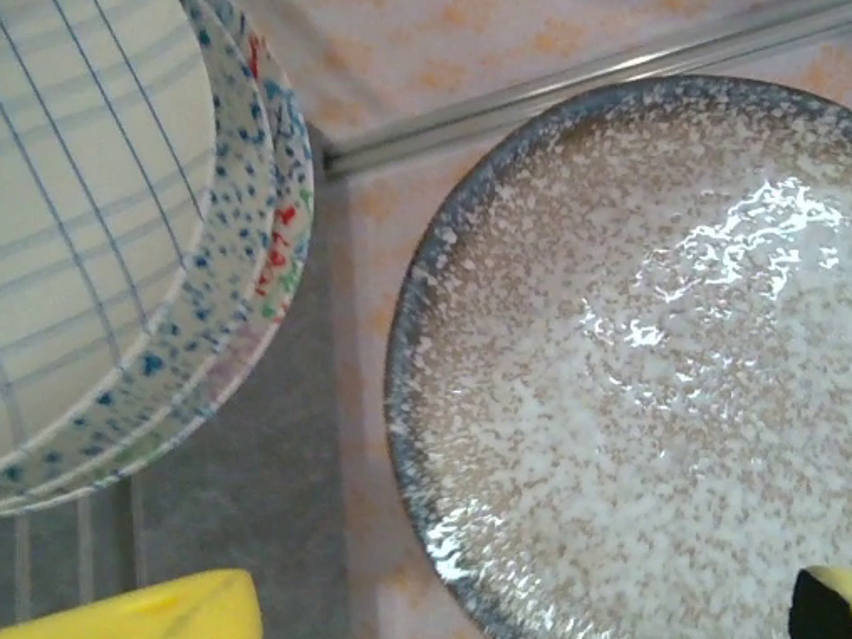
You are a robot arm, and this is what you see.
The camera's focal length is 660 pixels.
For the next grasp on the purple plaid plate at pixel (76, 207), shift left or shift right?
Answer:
Confirmed: left.
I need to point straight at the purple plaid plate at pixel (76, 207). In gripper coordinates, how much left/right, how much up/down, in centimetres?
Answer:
The in-plane displacement from the gripper axis to the purple plaid plate at pixel (76, 207) amounts to 15.6 cm left and 2.1 cm up.
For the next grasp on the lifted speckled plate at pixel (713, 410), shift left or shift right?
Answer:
Confirmed: right.
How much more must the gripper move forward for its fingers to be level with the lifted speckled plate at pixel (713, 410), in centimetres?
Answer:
Around 16.9 cm forward.
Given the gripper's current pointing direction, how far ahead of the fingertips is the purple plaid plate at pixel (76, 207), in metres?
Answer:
Approximately 0.153 m.
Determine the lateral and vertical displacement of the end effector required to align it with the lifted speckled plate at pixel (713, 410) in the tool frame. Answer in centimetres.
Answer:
It's 7.6 cm right and 6.6 cm down in the gripper's frame.
